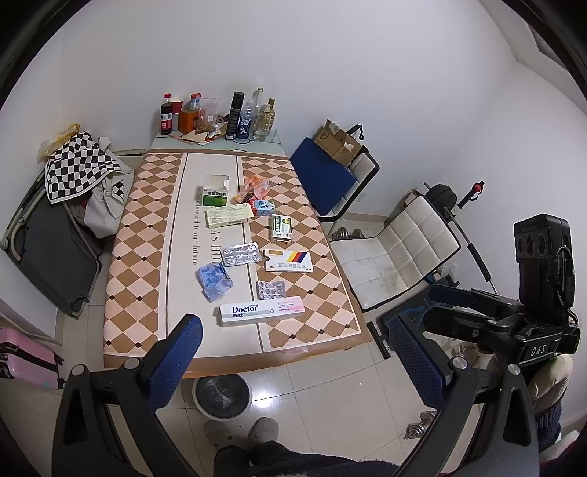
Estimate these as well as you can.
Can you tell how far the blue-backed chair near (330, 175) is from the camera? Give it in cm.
119.7cm

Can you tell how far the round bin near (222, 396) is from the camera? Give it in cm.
86.6cm

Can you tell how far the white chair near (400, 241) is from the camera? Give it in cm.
119.7cm

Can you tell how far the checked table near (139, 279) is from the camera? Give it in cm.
46.3cm

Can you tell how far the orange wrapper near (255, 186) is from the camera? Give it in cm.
72.7cm

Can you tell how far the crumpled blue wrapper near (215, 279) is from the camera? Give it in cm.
51.5cm

